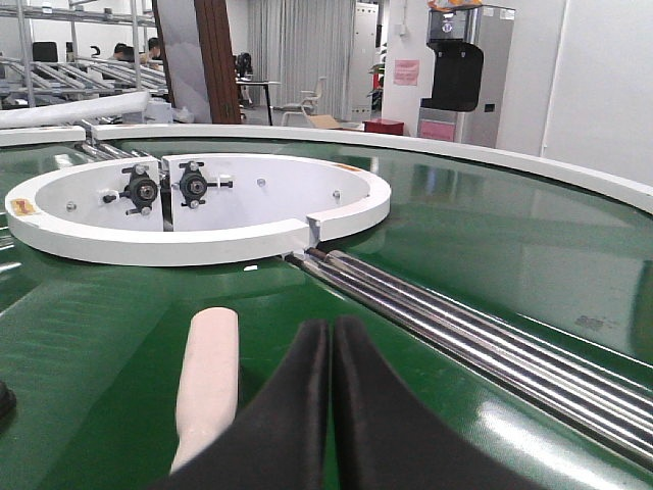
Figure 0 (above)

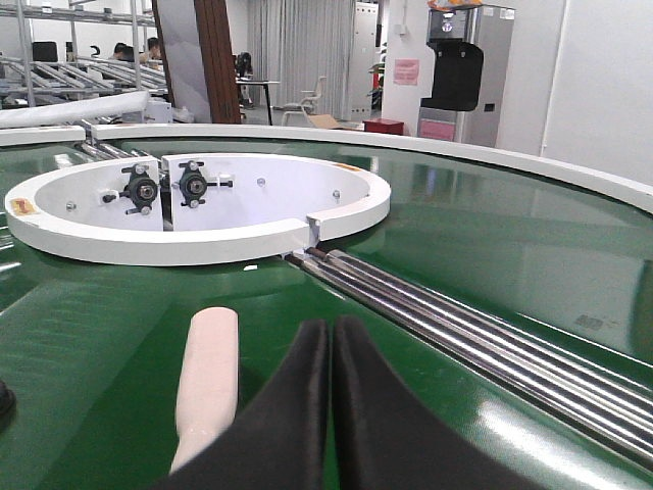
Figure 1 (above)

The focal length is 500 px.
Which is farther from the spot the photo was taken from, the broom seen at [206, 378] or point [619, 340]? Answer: Point [619, 340]
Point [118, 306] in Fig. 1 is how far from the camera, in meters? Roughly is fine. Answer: About 0.53 meters
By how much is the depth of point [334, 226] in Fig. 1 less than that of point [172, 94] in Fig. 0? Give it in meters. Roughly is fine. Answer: 1.65 meters
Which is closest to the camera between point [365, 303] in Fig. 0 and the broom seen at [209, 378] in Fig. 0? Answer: The broom seen at [209, 378] in Fig. 0
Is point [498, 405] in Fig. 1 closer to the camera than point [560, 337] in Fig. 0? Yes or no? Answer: Yes
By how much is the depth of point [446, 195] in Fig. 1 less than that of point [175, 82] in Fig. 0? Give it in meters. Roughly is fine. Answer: 1.27 meters
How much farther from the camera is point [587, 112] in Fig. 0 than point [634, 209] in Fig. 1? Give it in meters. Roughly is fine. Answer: 2.30 meters
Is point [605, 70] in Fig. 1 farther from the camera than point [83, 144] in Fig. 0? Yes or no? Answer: Yes
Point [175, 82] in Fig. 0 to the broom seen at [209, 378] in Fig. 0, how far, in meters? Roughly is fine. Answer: About 2.22 meters
